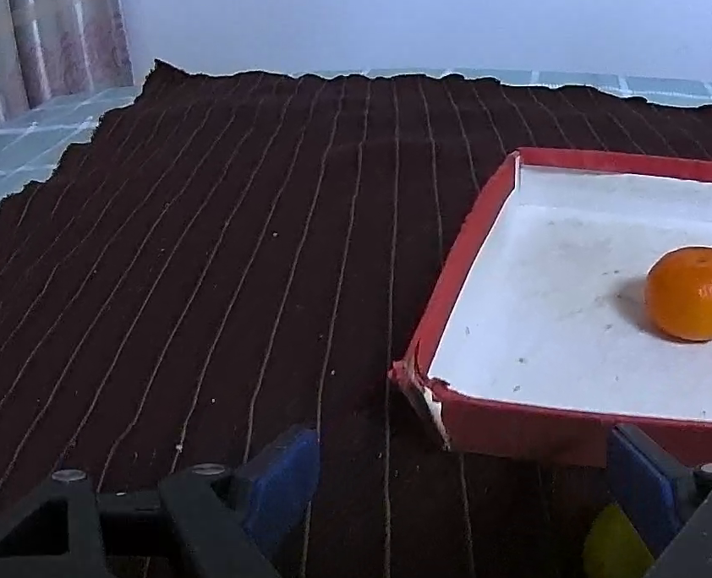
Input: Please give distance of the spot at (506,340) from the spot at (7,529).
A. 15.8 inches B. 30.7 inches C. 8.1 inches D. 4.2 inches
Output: C.
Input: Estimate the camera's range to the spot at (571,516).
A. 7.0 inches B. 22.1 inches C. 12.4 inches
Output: A.
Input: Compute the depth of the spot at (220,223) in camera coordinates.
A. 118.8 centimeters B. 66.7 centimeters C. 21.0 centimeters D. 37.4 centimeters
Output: D.
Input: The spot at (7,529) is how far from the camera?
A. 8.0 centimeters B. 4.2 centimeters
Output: A.
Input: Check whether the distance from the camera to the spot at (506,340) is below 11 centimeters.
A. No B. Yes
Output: A.
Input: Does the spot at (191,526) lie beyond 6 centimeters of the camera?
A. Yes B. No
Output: A.
